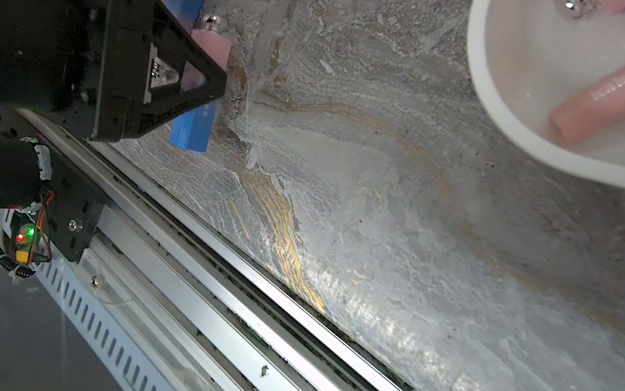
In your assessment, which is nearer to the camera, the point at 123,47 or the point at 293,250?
the point at 123,47

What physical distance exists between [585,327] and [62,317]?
39.6cm

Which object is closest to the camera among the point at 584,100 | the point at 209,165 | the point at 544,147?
the point at 544,147

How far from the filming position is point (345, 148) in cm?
25.1

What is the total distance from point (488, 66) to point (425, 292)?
0.12 meters

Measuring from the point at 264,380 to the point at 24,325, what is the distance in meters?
0.29

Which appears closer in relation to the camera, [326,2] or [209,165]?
[326,2]

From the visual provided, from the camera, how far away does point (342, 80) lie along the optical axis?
9.97 inches

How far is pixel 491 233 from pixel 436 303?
0.143 ft

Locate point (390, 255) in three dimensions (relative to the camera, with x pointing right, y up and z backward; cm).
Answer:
(4.2, -3.1, -23.7)

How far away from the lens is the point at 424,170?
23.1 centimetres

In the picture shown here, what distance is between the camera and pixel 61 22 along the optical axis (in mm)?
157

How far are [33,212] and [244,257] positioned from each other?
9.57 inches

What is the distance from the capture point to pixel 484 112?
8.68 inches

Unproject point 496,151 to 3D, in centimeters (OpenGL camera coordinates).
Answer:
(8.9, 2.0, -21.7)

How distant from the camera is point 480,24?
158 millimetres

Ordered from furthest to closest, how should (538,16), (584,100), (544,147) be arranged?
(538,16)
(584,100)
(544,147)

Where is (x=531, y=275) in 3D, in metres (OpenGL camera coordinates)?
(0.102, -0.035, -0.209)

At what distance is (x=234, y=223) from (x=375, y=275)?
0.338ft

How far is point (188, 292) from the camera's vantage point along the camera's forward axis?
298mm

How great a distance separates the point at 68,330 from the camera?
1.173ft

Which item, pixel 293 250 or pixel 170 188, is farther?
pixel 170 188

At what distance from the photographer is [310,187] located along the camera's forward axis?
0.26 metres
